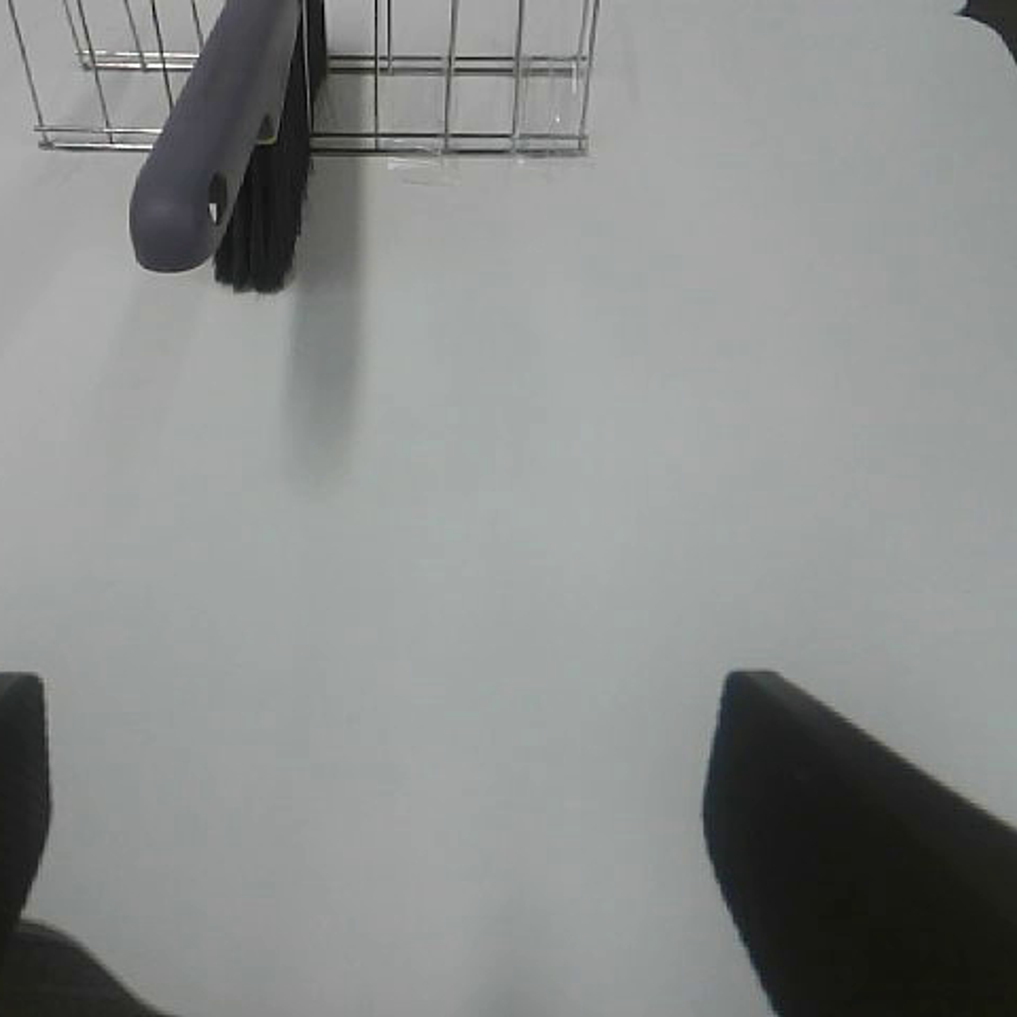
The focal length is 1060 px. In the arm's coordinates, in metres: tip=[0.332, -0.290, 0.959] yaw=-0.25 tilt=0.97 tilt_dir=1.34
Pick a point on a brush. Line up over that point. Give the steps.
Brush: pixel (219, 128)
Spot straight below the gripper: below the image
Gap right in the image ≈ -0.053 m
Gap up in the image ≈ 0.265 m
Image right, in the arm's axes = (cos(yaw), sin(yaw)) = (cos(-0.25), sin(-0.25)) = (0.969, -0.247)
Image up, in the arm's axes = (-sin(yaw), cos(yaw)) = (0.247, 0.969)
Move = gap right × image right + gap up × image up = -0.053 × (0.969, -0.247) + 0.265 × (0.247, 0.969) = (0.014, 0.270) m
Target = tip + move = (0.332, -0.290) + (0.014, 0.270) = (0.346, -0.020) m
Length of the move = √(0.014² + 0.270²) = 0.270 m
Already lined up (within 0.02 m)? 0.270 ≥ 0.02, so no
